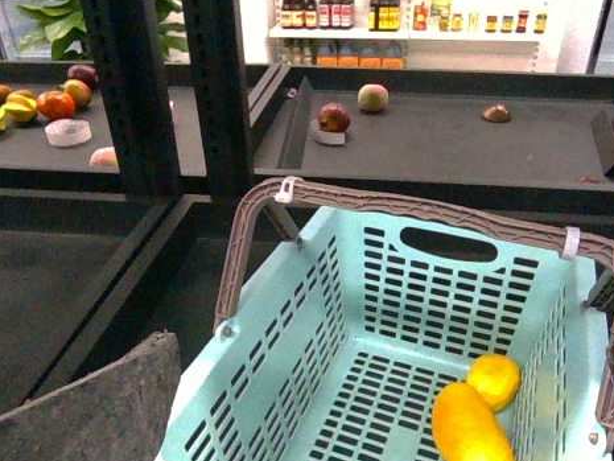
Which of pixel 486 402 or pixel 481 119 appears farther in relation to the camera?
pixel 481 119

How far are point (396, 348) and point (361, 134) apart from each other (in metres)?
0.812

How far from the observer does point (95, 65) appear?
0.809 metres

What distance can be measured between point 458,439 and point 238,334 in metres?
0.242

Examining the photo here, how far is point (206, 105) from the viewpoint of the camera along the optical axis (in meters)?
0.837

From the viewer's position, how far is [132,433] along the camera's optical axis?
0.277ft

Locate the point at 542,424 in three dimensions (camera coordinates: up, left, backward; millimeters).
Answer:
(-168, -203, -441)

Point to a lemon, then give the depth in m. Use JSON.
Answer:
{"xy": [494, 381], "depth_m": 0.555}

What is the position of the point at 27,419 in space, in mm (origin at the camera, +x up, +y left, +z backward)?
(-25, 36, -70)

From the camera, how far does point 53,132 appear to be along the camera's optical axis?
1.317 metres

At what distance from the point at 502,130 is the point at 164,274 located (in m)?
0.978

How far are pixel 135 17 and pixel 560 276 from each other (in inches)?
26.57

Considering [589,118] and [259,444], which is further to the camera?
[589,118]

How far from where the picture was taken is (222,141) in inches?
33.84

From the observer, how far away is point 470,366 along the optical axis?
62.3 cm

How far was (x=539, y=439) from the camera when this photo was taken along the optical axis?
430 millimetres

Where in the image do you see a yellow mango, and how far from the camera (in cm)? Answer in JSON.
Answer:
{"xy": [472, 445], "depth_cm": 48.6}

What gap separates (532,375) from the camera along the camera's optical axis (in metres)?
0.529
